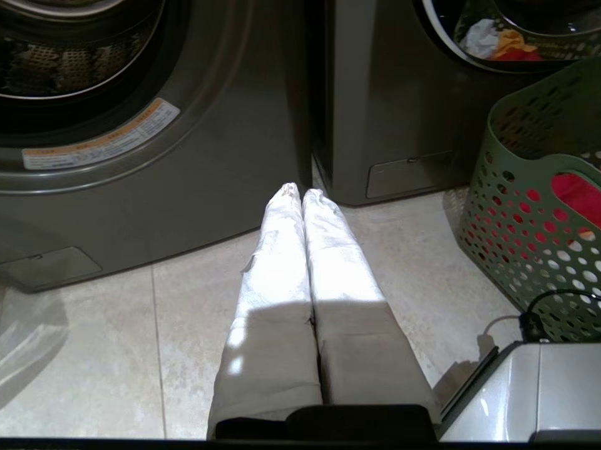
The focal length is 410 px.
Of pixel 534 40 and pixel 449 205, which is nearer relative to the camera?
pixel 534 40

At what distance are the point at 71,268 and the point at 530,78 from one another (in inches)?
33.99

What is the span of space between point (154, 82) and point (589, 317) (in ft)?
2.243

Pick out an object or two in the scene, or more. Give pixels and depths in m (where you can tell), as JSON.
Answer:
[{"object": "black cable", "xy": [566, 292]}, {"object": "basket", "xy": [564, 206], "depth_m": 0.531}]

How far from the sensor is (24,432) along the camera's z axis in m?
0.671

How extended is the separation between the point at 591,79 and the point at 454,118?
0.200 meters

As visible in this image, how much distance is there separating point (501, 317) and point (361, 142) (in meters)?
0.401

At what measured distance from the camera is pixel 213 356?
734mm

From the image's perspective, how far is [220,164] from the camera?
2.163 ft

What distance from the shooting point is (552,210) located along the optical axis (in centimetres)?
55.5

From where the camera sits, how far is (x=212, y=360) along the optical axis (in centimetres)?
73.1

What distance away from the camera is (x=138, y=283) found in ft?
2.691

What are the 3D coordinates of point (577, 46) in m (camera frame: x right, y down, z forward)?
(0.391, -0.254, 0.615)

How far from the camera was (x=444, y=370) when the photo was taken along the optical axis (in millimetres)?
712

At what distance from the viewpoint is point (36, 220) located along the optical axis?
622 mm

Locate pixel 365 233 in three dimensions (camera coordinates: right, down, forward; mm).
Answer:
(130, 18, 855)
